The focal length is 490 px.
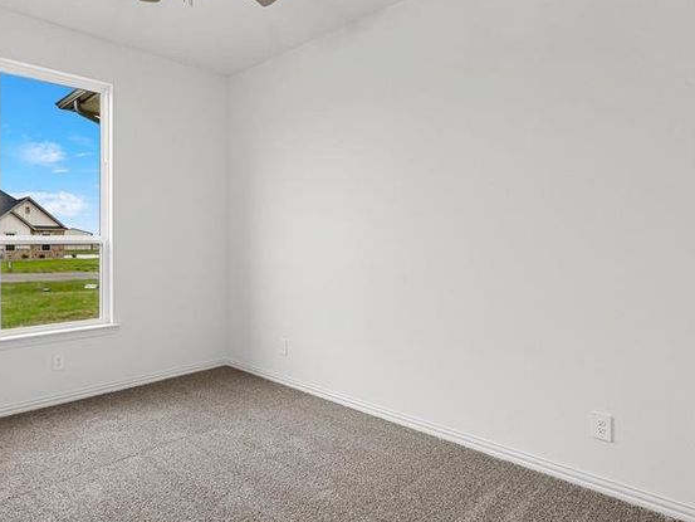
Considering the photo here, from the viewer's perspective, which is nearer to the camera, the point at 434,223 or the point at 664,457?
the point at 664,457

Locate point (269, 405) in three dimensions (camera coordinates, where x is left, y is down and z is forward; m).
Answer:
(0.56, 1.01, 3.43)

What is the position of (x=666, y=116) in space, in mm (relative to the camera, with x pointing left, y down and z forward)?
(-1323, -617, 2286)

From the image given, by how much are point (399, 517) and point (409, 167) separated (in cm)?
193

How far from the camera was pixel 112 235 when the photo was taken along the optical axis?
3.53 metres

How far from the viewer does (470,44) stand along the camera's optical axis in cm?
285

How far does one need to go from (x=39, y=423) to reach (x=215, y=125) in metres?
2.73

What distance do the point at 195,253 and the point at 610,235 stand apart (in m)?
3.02

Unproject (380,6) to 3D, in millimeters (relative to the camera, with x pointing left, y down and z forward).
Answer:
(-192, -1639, 3182)

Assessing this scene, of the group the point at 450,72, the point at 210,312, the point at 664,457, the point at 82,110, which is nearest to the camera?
the point at 664,457

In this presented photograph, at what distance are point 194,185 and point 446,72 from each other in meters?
2.26

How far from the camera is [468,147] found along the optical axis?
113 inches

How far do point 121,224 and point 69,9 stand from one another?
1509 mm

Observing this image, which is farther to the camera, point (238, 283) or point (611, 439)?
point (238, 283)

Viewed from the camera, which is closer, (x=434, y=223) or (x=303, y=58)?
(x=434, y=223)

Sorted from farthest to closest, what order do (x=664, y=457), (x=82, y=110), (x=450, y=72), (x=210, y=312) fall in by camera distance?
(x=210, y=312), (x=82, y=110), (x=450, y=72), (x=664, y=457)

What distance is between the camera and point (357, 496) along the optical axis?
2309 mm

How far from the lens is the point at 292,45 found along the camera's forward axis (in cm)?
375

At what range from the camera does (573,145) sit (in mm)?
2529

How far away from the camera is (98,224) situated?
11.7 feet

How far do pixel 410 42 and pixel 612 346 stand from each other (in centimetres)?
202

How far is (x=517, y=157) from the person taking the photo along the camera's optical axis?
8.88ft

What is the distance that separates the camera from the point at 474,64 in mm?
2838
